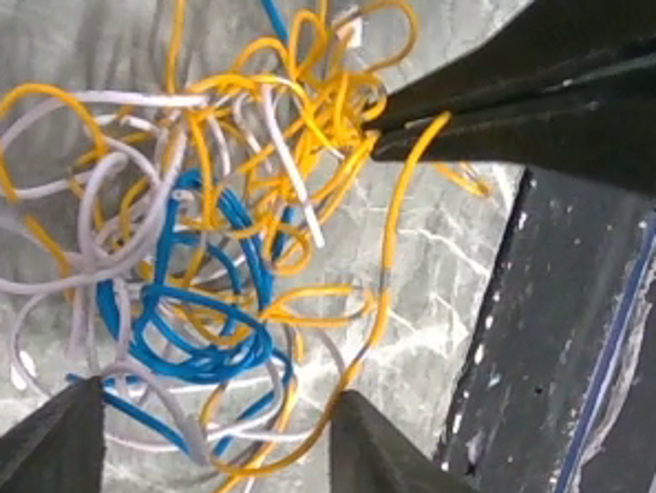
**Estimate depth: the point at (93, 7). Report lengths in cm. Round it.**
17 centimeters or so.

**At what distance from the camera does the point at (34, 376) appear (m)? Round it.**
It's 0.18 meters away.

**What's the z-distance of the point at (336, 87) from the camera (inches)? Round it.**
About 8 inches.

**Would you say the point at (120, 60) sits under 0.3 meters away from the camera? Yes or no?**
Yes

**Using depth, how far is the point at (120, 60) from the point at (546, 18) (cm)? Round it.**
About 9 centimeters apart.

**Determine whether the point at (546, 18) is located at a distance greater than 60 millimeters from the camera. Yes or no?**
Yes

